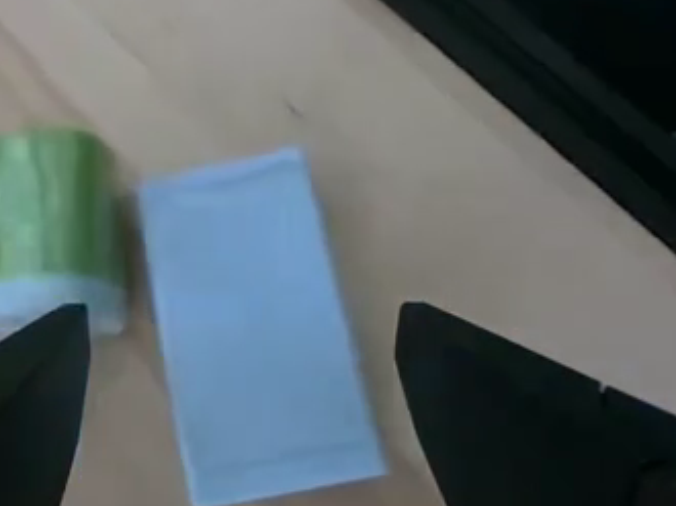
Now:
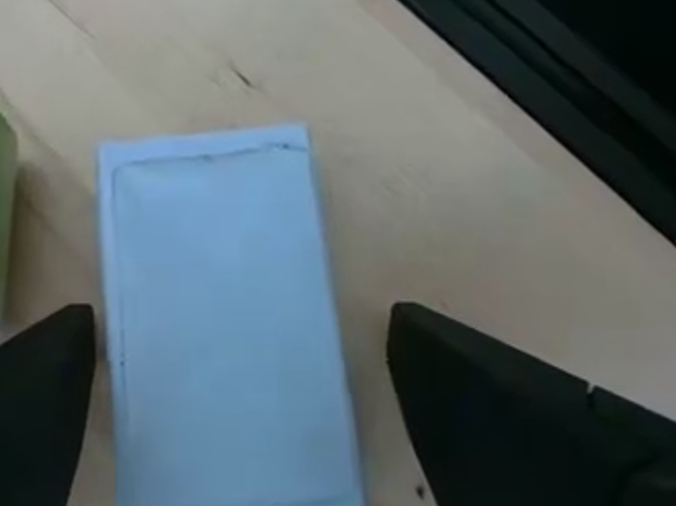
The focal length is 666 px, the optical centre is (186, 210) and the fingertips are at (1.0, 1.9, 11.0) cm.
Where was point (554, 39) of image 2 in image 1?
[553, 62]
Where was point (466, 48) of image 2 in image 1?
[473, 68]
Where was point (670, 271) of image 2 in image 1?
[653, 264]
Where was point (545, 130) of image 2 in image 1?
[544, 139]
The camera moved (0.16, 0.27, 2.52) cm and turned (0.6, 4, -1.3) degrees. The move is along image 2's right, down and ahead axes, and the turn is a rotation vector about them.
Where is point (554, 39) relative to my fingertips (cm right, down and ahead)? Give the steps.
Same point in image 1: (553, 62)
Lens distortion: small
Corrected for the turn = (553, 62) rotated by (-0.6, -4, 1.3) degrees = (497, 82)
Disparity in x = 497 - 554 = -57 px
Pixels from centre = 497 - 186 = 311 px
Depth = (focal length · move right - pixels from centre · move ahead) / disparity = (666 · 0.16 - 311 · 2.52) / (-57) = (106.56 - 783.72) / (-57) = -677.16 / (-57) = 11.9 cm
Right of the camera = (x - centre x) · depth / focal length = (554 - 186) · 11.9 / 666 = 6.6 cm
Down from the camera = (y - centre y) · depth / focal length = (39 - 210) · 11.9 / 666 = -3.1 cm
Offset = (right, down, depth) - fingertips = (6.6, -3.1, 11.9) - (1.0, 1.9, 11.0) = (5.6, -5.0, 0.9) cm
Between the fingers? no
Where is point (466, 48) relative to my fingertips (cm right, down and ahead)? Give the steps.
Same point in image 1: (473, 68)
Lens distortion: small
Corrected for the turn = (473, 68) rotated by (-0.6, -4, 1.3) degrees = (422, 85)
Disparity in x = 422 - 466 = -44 px
Pixels from centre = 422 - 186 = 236 px
Depth = (focal length · move right - pixels from centre · move ahead) / disparity = (666 · 0.16 - 236 · 2.52) / (-44) = (106.56 - 594.72) / (-44) = -488.16 / (-44) = 11.1 cm
Right of the camera = (x - centre x) · depth / focal length = (466 - 186) · 11.1 / 666 = 4.7 cm
Down from the camera = (y - centre y) · depth / focal length = (48 - 210) · 11.1 / 666 = -2.7 cm
Offset = (right, down, depth) - fingertips = (4.7, -2.7, 11.1) - (1.0, 1.9, 11.0) = (3.7, -4.6, 0.1) cm
Between the fingers? no
